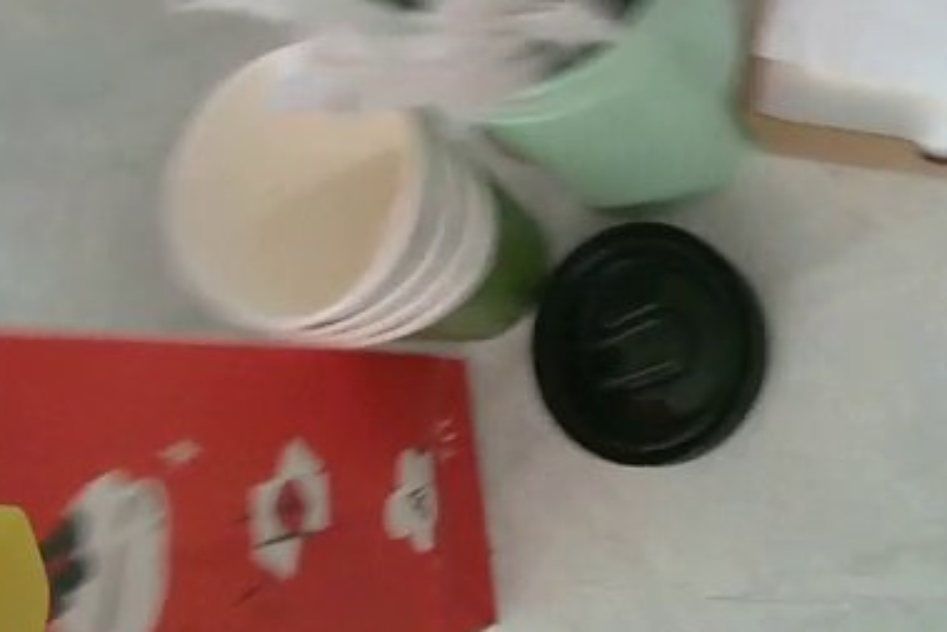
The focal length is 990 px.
- If the fingers spread to 70mm, is the round black lid narrow enough for them? Reply YES or NO.
- NO.
- If the round black lid at <648, 343> marks the destination, how far should the mint cup at <638, 116> travel left/right, up/down and forward/back as the camera sees it? Measure in mm. A rough figure will do.
- 13mm to the right; 83mm down; 72mm forward.
